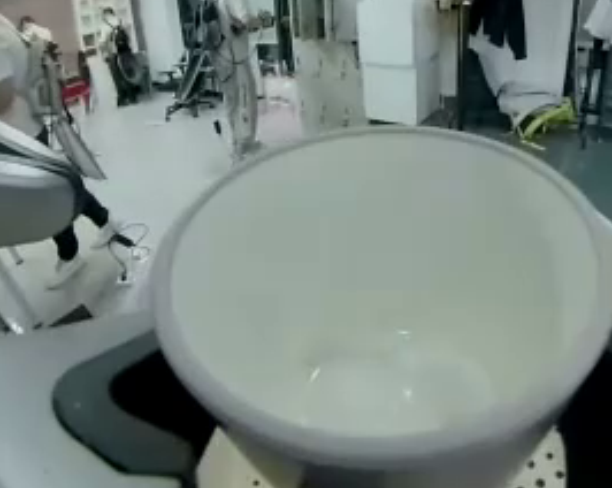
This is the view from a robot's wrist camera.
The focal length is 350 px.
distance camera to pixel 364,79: 2.568 m
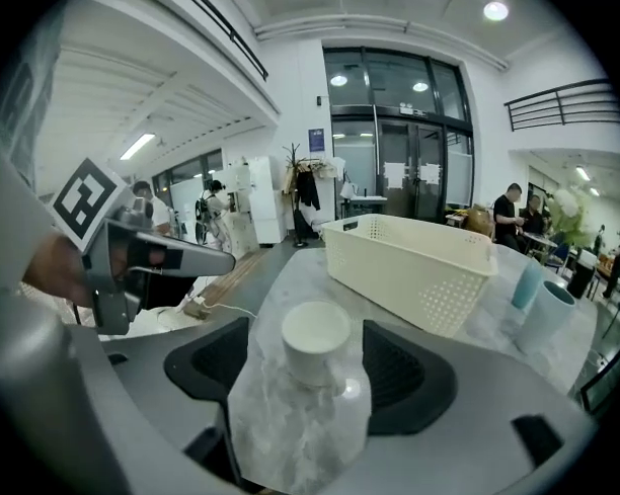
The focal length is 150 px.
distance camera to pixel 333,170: 2.585 m
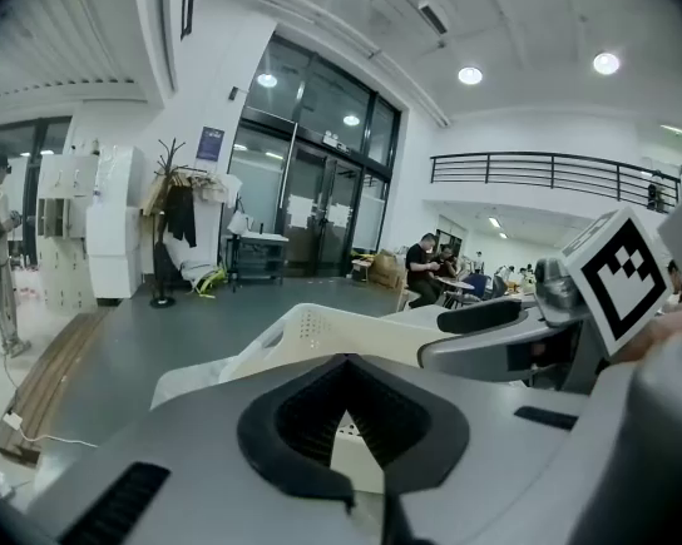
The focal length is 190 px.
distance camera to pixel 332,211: 3.586 m
